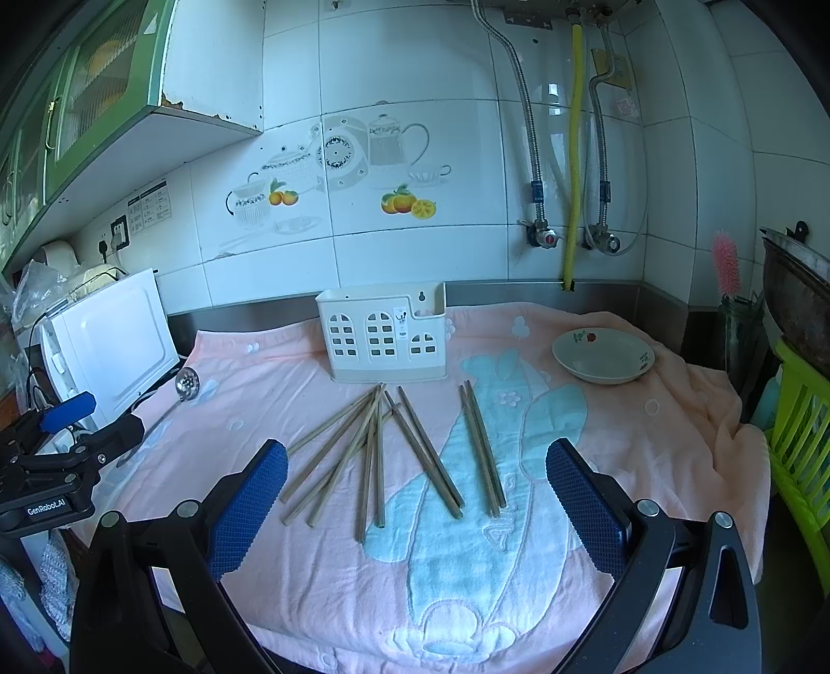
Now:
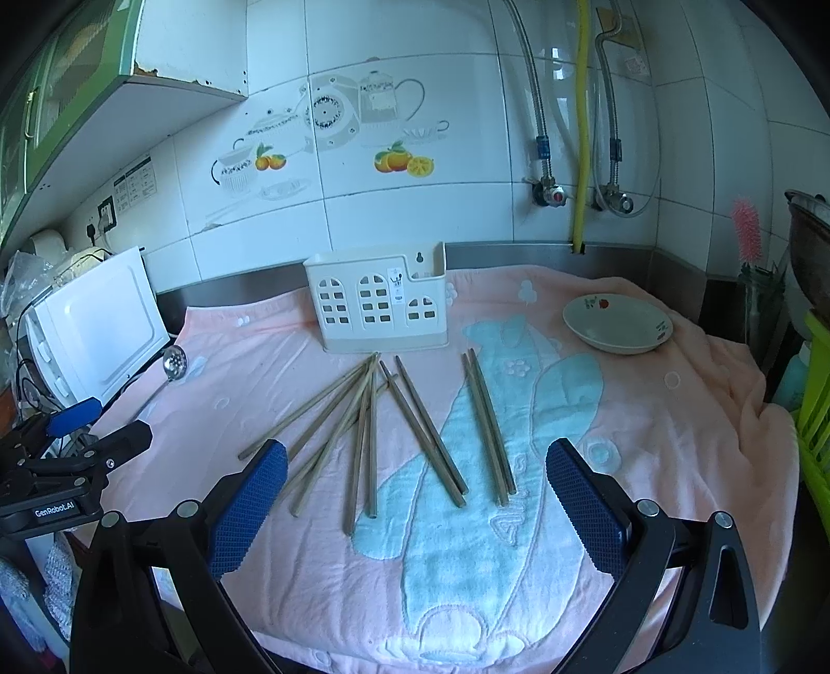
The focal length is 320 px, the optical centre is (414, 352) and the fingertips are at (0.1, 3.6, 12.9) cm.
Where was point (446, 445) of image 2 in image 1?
[445, 465]
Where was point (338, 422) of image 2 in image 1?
[348, 445]
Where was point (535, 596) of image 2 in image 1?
[523, 593]
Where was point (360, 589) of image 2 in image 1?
[371, 588]
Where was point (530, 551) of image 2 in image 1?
[518, 555]
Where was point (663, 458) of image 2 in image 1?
[638, 477]
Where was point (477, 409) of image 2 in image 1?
[472, 435]
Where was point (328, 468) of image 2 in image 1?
[340, 485]
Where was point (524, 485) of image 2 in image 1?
[513, 499]
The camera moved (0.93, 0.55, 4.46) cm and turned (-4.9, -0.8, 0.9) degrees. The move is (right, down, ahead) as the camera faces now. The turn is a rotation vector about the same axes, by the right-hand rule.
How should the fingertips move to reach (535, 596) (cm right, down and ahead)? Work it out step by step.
Match in image 1: (523, 593)
Lens distortion: noticeable, but triangulation still works here
Without the rotation = (523, 593) rotated by (4.9, 0.8, -0.9) degrees = (525, 552)
Shift in y = 552 - 596 = -44 px
Pixels from centre = 552 - 352 = 200 px
Depth = (focal length × move down - pixels from centre × move ahead) / shift = (320 × 0.55 - 200 × 4.46) / (-44) = (176 - 892) / (-44) = -716 / (-44) = 16.3 cm
Right of the camera ≈ 8.5 cm
Down from the camera ≈ 17.0 cm
From the fingertips = (right, down, depth) - fingertips = (8.5, 17.0, 16.3) - (0.1, 3.6, 12.9) = (8.4, 13.4, 3.4) cm
Between the fingers? no
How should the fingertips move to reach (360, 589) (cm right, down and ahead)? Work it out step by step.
Match in image 1: (371, 588)
Lens distortion: too large to triangulate
Estimated depth ≈ 18.3 cm
Right of the camera ≈ -3.9 cm
Down from the camera ≈ 17.1 cm
From the fingertips = (right, down, depth) - fingertips = (-3.9, 17.1, 18.3) - (0.1, 3.6, 12.9) = (-4.0, 13.5, 5.4) cm
Between the fingers? no
